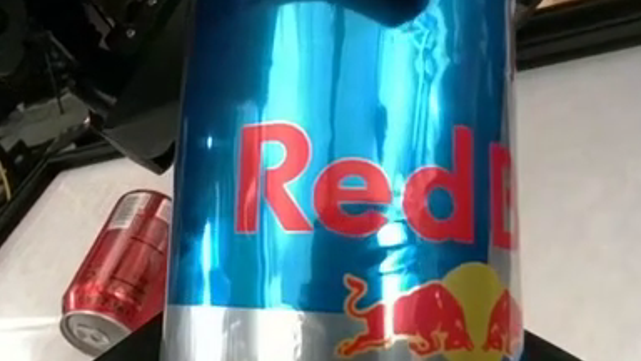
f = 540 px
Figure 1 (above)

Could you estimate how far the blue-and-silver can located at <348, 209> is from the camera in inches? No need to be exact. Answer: 3
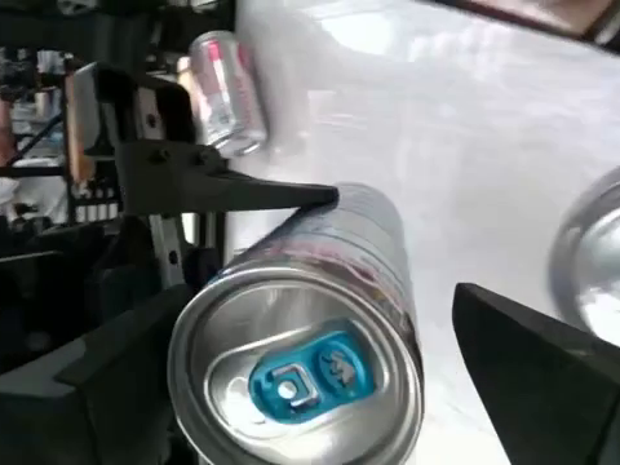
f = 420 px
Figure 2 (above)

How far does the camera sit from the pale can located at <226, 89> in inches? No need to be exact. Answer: 16
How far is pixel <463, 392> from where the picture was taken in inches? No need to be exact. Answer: 11
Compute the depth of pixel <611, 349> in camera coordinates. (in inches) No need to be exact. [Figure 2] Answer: 3
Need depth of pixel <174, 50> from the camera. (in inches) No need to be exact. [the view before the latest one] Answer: 6
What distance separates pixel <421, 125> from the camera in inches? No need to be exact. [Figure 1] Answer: 3
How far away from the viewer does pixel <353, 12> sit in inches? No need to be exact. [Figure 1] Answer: 3
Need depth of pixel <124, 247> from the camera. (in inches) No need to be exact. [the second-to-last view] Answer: 14
